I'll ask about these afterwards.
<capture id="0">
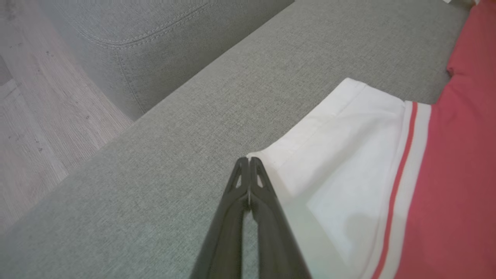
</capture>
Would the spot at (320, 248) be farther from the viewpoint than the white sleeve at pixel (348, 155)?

no

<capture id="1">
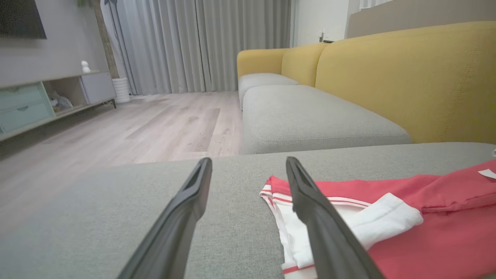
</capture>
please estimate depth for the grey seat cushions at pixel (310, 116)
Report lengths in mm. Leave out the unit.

687

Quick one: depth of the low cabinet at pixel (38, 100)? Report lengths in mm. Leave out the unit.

1484

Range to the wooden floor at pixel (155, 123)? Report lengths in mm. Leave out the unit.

1848

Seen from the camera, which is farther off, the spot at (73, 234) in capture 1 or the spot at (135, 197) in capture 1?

spot at (135, 197) in capture 1

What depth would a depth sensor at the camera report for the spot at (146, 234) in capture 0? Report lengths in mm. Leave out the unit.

129

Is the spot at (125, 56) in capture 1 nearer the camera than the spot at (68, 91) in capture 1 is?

no

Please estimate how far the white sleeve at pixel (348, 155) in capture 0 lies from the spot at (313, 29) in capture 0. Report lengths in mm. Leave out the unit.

145

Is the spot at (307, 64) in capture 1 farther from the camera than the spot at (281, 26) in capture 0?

yes

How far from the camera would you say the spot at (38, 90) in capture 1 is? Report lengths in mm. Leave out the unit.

1480

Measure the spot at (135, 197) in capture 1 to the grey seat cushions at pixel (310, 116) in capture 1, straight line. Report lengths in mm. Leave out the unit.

594

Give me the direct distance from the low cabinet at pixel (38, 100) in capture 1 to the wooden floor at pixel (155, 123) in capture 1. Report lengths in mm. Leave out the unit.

922

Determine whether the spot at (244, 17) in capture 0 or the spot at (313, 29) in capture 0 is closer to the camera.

spot at (313, 29) in capture 0

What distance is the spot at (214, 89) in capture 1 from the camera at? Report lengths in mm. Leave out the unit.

3508

